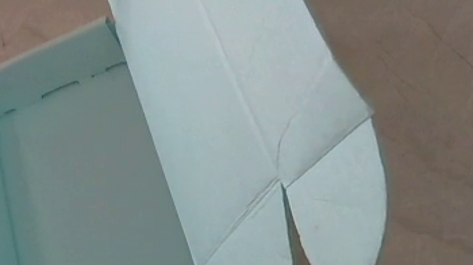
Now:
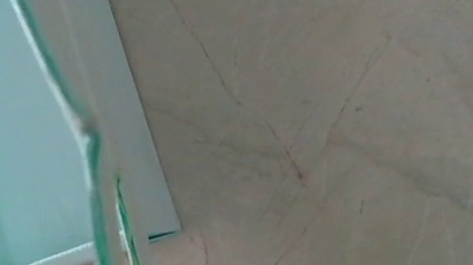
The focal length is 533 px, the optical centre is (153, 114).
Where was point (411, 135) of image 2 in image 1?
[397, 192]
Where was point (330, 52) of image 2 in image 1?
hidden
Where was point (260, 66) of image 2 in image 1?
hidden
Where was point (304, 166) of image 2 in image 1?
hidden
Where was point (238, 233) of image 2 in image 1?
out of view
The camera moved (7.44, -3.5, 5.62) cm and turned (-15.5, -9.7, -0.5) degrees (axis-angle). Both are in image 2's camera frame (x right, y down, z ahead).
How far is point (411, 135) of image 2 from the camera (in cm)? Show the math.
Match in image 1: (397, 192)
Lens distortion: small
With the camera's turn undone = (397, 192) rotated by (15.5, 9.7, 0.5) degrees = (516, 50)
Disparity in x = 516 − 411 = 105 px
Pixels from centre = 516 − 153 = 363 px
Depth = (focal length × move right − pixels from centre × move ahead) / disparity = (533 × 7.44 − 363 × 5.62) / 105 = (3965.52 − 2040.06) / 105 = 1925.46 / 105 = 18.3 cm
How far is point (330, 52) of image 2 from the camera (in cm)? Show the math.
Match in image 1: hidden, so can't triangulate
Depth by eye ≈ 19.6 cm
